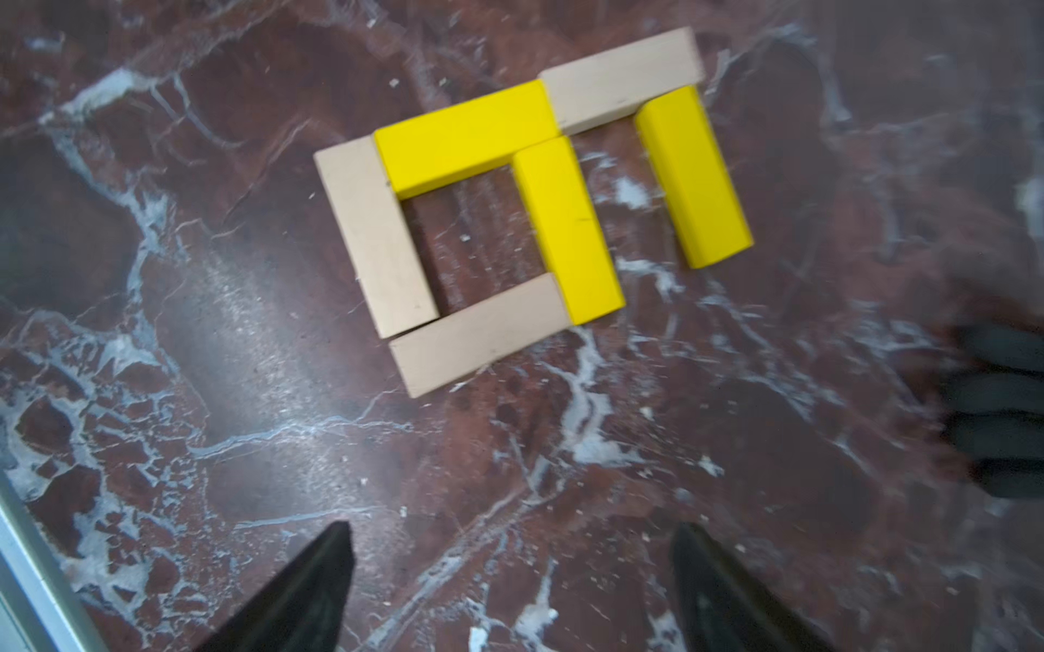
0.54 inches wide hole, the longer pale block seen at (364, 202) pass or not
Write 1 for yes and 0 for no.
0

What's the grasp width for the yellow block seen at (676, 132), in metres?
approx. 0.035 metres

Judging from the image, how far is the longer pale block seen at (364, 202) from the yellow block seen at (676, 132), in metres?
approx. 0.171 metres

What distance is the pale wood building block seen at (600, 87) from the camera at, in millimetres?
approx. 197 millimetres

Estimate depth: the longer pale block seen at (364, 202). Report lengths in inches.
approx. 7.1 inches

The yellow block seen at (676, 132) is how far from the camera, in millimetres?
approx. 203 millimetres

